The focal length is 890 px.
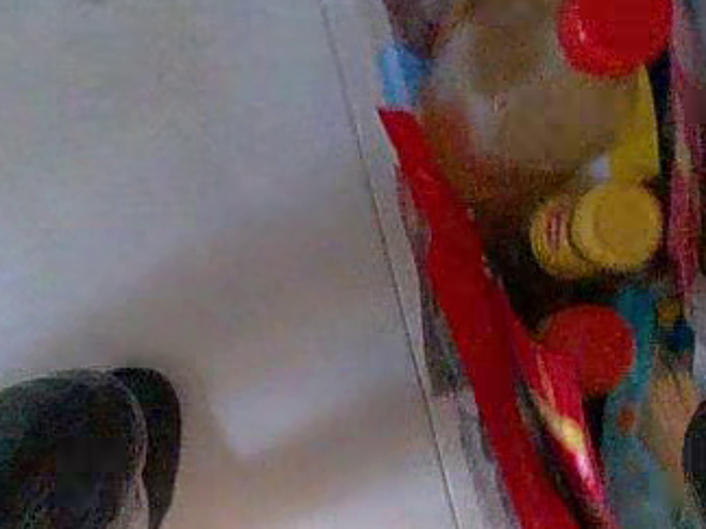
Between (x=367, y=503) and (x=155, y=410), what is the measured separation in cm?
16.7

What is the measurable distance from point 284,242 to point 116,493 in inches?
20.95

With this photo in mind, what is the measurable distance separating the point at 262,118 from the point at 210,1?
8.7 cm

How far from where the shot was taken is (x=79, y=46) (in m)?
0.608

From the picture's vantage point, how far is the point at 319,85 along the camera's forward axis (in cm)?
62.4

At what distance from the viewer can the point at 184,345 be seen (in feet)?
2.021

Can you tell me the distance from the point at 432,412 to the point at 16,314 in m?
0.300

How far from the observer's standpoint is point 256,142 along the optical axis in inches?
24.40

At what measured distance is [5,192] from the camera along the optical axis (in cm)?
60.4

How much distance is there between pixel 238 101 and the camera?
24.35 inches

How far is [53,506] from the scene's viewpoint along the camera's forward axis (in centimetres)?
7.5

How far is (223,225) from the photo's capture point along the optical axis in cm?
61.9

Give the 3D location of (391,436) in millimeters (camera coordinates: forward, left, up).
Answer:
(631, -28, -125)

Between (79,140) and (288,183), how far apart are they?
0.146 metres

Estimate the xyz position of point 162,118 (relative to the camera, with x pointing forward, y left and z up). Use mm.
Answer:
(614, 132, 100)

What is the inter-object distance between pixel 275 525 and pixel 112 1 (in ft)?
1.261

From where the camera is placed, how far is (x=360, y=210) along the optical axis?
2.060ft

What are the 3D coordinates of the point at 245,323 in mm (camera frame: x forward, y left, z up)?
(620, 76, -42)
